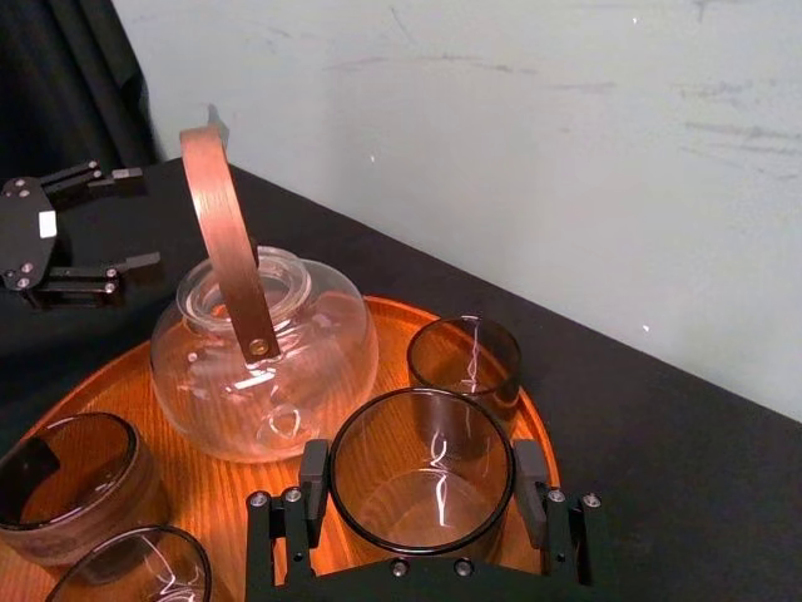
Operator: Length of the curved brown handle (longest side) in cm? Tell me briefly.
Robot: 11.5 centimeters.
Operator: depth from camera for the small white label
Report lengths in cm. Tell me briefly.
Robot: 28.8 centimeters or so.
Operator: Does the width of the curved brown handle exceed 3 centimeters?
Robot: no
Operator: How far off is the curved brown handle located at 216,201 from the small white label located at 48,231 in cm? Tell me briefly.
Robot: They're about 14.5 centimeters apart.
